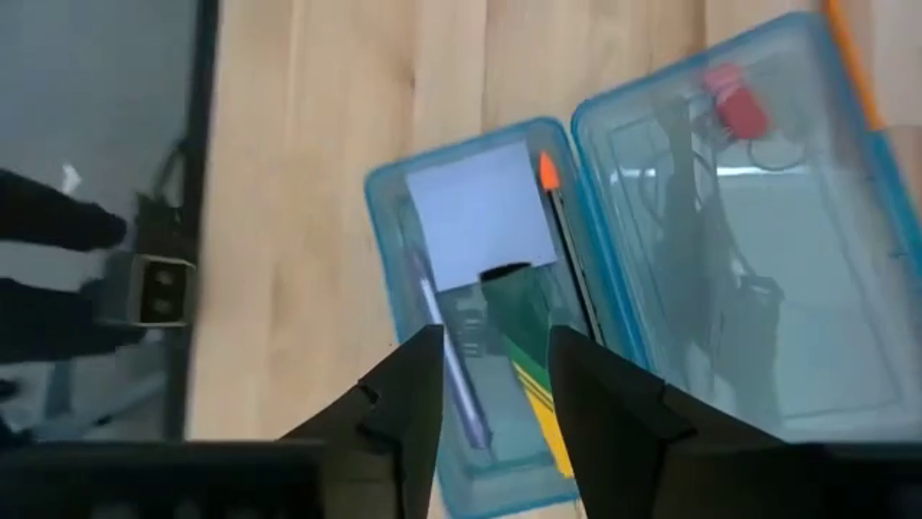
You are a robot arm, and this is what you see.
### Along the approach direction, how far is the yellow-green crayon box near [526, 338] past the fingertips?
The gripper's remaining advance to be level with the yellow-green crayon box near [526, 338] is 9.7cm.

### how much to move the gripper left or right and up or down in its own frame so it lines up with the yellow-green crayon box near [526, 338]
In gripper coordinates, pointing the fingers straight at the yellow-green crayon box near [526, 338] calls for a shift of 2.2cm to the right and 5.5cm down.

